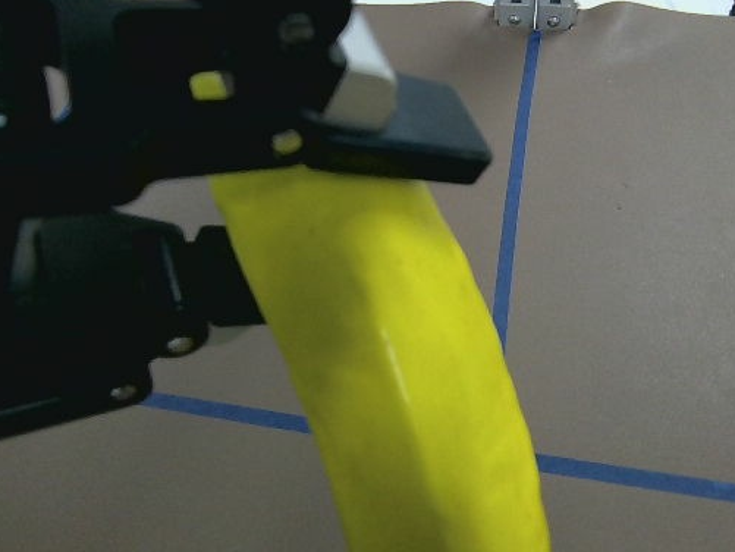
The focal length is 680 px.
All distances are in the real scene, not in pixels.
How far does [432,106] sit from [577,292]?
323mm

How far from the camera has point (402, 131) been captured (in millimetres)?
130

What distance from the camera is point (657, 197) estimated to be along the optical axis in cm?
46.6

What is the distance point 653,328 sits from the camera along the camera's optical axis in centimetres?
41.7

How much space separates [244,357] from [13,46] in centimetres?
34.6

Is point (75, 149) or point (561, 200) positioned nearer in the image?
point (75, 149)

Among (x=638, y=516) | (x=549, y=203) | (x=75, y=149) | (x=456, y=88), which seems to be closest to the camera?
(x=75, y=149)

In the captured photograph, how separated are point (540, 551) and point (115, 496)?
13.50 inches

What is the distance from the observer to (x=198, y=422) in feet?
1.41

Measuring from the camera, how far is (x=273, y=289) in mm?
126

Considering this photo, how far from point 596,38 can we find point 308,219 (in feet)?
1.69

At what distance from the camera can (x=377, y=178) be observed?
0.13 meters

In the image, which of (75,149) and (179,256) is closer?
(75,149)

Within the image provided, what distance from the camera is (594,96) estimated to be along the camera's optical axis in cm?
52.4

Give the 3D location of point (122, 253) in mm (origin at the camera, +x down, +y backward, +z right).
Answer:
(-5, -141, -50)

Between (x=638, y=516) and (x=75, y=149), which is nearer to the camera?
(x=75, y=149)

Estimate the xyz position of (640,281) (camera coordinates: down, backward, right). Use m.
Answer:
(0.003, -0.435, 0.177)

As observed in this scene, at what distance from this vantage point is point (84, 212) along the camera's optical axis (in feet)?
0.37

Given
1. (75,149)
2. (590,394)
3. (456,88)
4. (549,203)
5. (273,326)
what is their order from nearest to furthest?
(75,149) → (273,326) → (590,394) → (549,203) → (456,88)

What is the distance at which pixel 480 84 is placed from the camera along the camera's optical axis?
54.8 centimetres

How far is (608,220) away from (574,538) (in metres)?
0.21

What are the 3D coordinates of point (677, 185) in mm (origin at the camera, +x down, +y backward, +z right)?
(-64, -468, 219)
